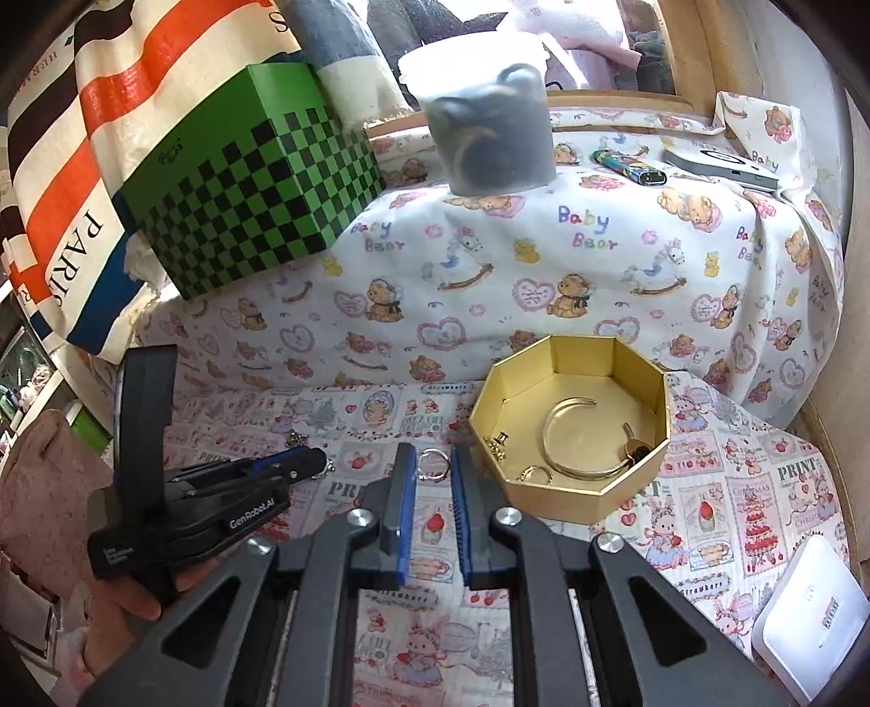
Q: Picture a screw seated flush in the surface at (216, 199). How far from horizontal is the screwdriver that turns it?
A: 4 deg
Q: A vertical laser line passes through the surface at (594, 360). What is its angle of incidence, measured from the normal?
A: 90 deg
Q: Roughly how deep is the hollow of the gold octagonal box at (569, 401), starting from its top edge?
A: 0.038 m
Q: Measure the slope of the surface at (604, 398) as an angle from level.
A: 4 deg
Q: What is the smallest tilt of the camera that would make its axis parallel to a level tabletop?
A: 37 deg
